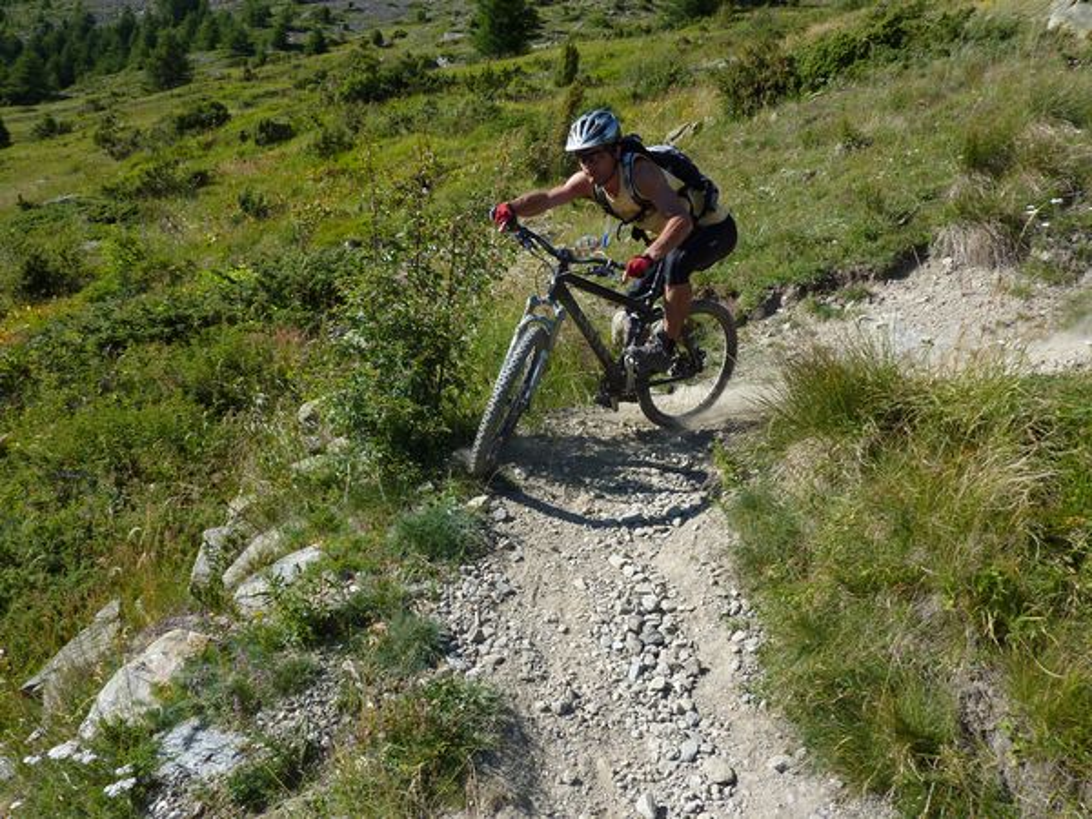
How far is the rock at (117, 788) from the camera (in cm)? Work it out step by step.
Edge pixels: (104, 793), (136, 779)
True span ≈ 17.0 cm
Span in pixels = √((136 - 104)² + (793 - 779)²) = 35 px
Focal length ≈ 770 px
Distance = focal length × true span / span in pixels = 770 × 17.0 / 35 = 374.0 cm
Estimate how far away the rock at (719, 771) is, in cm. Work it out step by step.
Edge pixels: (703, 771), (735, 771)
True span ≈ 15.8 cm
Span in pixels = 735 - 703 = 32 px
Distance = focal length × true span / span in pixels = 770 × 15.8 / 32 = 380.2 cm
